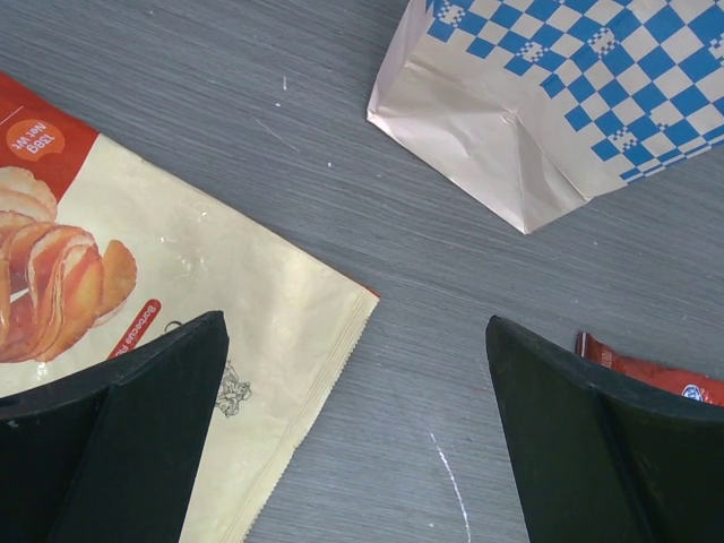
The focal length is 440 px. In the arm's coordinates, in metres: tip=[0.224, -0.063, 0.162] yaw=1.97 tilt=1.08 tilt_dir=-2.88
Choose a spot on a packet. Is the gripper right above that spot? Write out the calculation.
Packet: at (226, 272)
Going straight down, the gripper lands at: (302, 336)
Offset right in the picture ≈ -0.049 m
Offset up in the picture ≈ 0.039 m
Picture right, in the arm's axes = (cos(yaw), sin(yaw)) = (cos(1.97), sin(1.97)) = (-0.389, 0.921)
Picture up, in the arm's axes = (-sin(yaw), cos(yaw)) = (-0.921, -0.389)
Move = offset right × picture right + offset up × picture up = -0.049 × (-0.389, 0.921) + 0.039 × (-0.921, -0.389) = (-0.017, -0.060) m
New position = tip + move = (0.224, -0.063) + (-0.017, -0.060) = (0.207, -0.123) m
Distance to move = √((-0.017)² + (-0.060)²) = 0.062 m
Lined up (within 0.02 m)? 0.062 ≥ 0.02, so no
